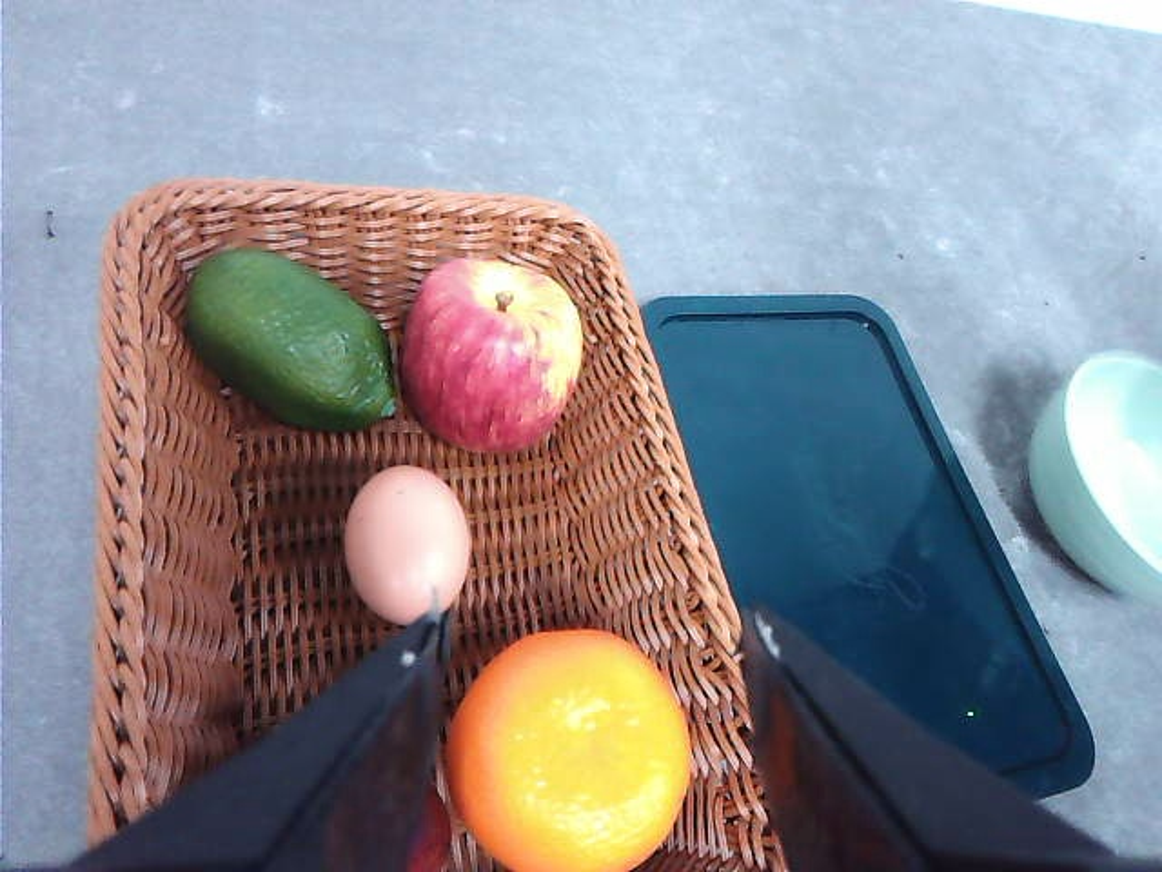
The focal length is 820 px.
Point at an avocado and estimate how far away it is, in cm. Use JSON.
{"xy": [289, 340], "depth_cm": 29.7}
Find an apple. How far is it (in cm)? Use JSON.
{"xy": [491, 351], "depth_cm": 29.9}
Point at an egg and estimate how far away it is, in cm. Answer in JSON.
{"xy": [405, 542], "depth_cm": 28.4}
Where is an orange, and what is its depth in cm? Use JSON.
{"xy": [569, 749], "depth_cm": 24.6}
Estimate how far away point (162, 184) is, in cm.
31.2
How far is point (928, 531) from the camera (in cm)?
41.9
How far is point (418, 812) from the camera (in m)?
0.108
